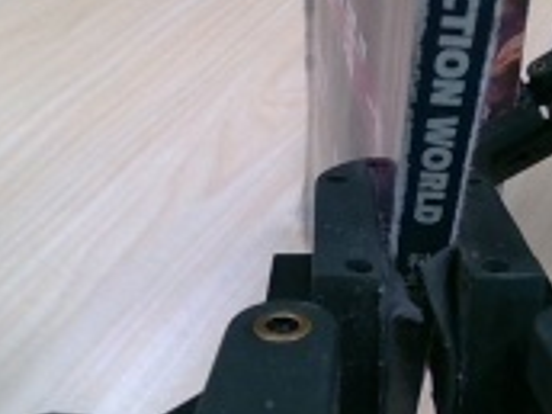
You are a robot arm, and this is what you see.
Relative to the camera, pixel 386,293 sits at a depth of 8.1 cm.
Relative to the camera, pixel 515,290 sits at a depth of 7.6 cm.
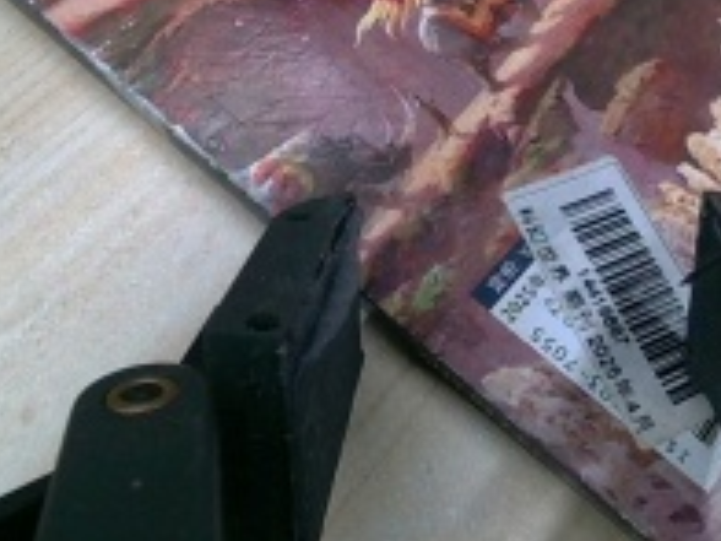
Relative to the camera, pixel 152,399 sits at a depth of 6.9 cm.
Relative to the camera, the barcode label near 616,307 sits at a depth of 11.1 cm.
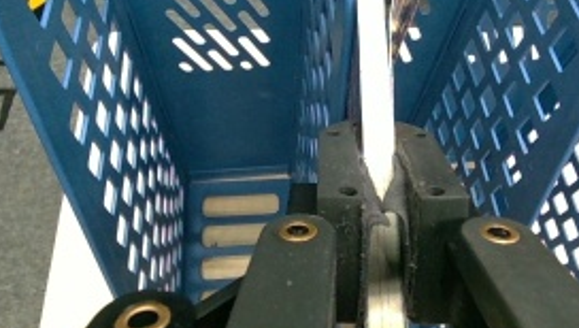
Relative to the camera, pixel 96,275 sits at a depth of 34.5 cm.
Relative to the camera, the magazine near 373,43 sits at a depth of 10.3 cm.
